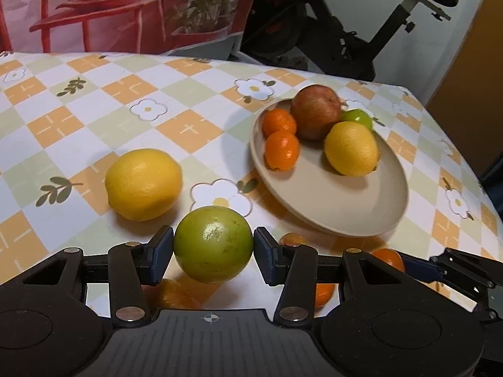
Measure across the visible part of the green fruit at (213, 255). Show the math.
Physical size ≈ 4.2 cm
Endpoints: (213, 205), (213, 283)
Apparent size = 283 − 205 = 78 px
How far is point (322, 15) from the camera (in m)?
1.01
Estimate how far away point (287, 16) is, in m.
1.12
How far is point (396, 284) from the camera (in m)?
0.06
